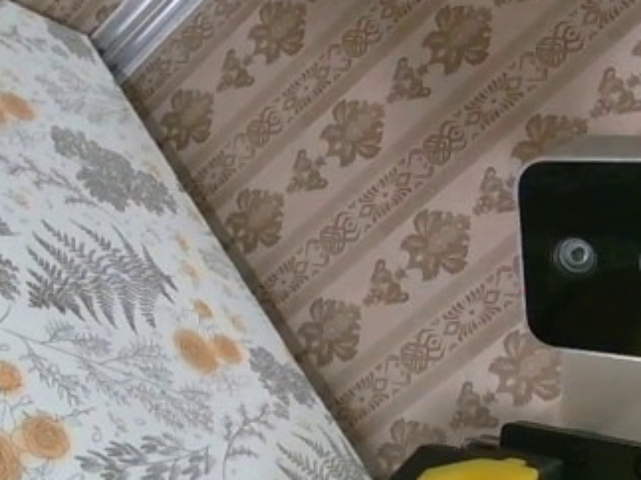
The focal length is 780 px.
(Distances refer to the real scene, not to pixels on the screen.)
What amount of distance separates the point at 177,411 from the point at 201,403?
2.9 centimetres

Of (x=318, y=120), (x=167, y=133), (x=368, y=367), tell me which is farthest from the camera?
(x=167, y=133)

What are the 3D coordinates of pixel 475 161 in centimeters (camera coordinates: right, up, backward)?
(14.2, 7.2, -70.2)

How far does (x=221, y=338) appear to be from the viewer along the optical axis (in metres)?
0.629

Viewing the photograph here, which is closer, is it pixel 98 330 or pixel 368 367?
pixel 98 330

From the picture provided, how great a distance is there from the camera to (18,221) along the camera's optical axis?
53.6 centimetres

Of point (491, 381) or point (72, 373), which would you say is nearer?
point (72, 373)

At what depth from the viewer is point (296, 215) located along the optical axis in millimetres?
781

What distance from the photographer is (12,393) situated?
0.426m

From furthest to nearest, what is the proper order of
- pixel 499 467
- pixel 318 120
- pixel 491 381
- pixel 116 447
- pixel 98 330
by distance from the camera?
pixel 318 120
pixel 491 381
pixel 98 330
pixel 116 447
pixel 499 467

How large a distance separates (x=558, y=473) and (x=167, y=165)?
671mm

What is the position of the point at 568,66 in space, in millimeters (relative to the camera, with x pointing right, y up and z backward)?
(220, 155, -672)

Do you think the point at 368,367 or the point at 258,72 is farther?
the point at 258,72

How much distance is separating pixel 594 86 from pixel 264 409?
0.393m

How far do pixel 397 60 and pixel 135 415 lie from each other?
0.426 metres

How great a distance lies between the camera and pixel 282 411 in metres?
0.622

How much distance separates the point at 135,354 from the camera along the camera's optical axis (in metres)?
0.530

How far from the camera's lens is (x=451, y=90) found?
719 mm

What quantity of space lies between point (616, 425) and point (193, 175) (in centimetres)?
71.1

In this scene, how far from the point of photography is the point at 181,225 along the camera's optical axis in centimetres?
71.5

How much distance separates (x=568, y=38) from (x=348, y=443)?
0.407 m

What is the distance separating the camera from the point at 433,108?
0.725 metres

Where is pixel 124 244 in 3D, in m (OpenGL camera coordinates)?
(-0.150, -0.004, -0.615)
